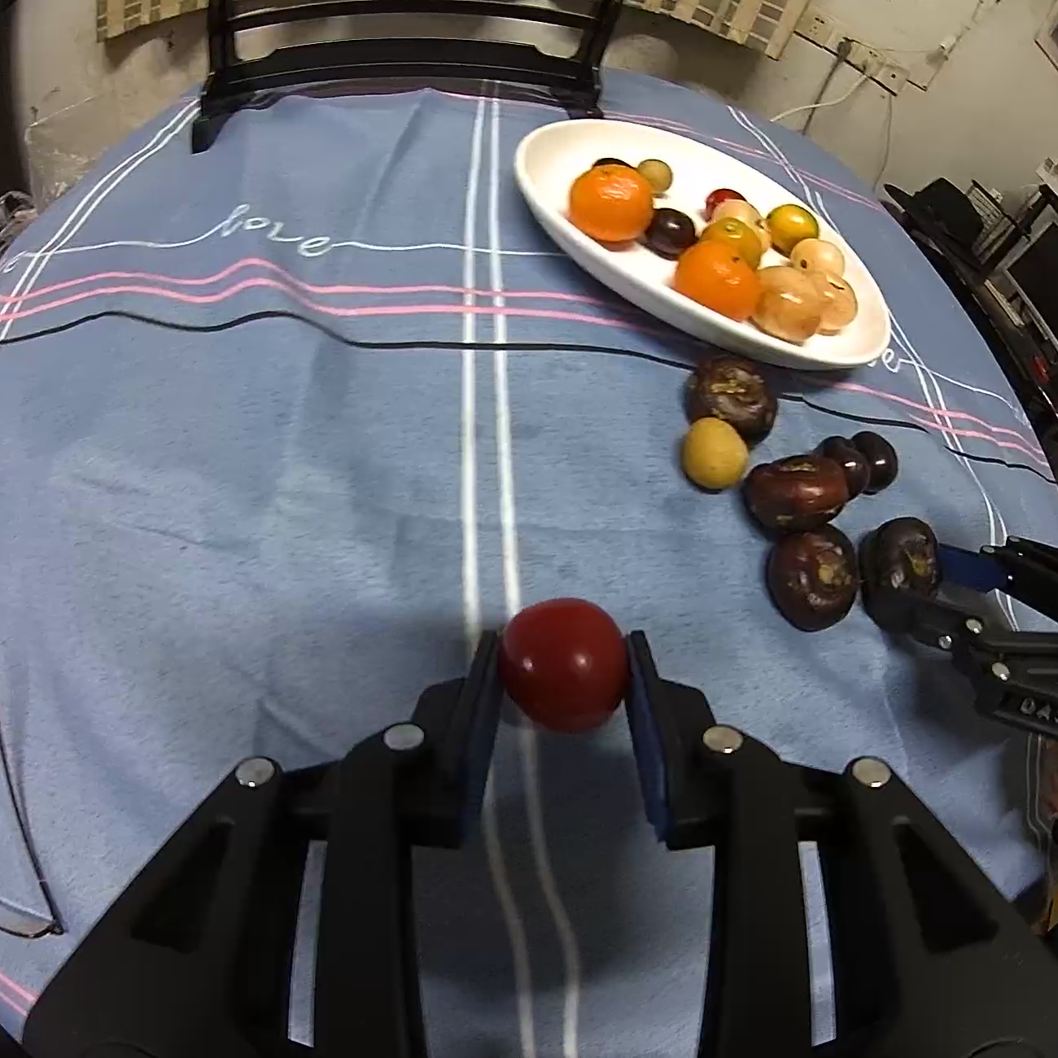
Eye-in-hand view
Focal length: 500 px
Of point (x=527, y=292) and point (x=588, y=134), point (x=588, y=134) is higher.
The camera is 0.152m above the table.
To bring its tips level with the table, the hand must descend 0.024m.
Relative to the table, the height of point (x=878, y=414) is 0.016m.
